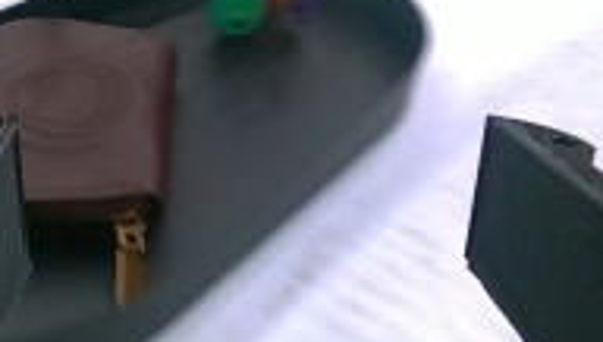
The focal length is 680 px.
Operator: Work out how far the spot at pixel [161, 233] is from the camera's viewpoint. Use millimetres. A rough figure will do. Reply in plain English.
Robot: The depth is 246 millimeters.
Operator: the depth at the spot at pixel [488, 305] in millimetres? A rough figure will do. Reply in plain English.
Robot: It's about 250 millimeters away.
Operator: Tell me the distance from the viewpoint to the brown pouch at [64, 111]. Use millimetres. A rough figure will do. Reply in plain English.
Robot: About 244 millimeters.
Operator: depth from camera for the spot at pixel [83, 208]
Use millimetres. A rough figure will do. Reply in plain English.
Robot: Maybe 222 millimeters.
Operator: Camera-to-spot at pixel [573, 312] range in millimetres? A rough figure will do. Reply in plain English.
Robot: 90 millimeters.
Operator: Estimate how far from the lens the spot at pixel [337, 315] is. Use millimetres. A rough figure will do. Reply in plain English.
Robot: 236 millimeters from the camera.
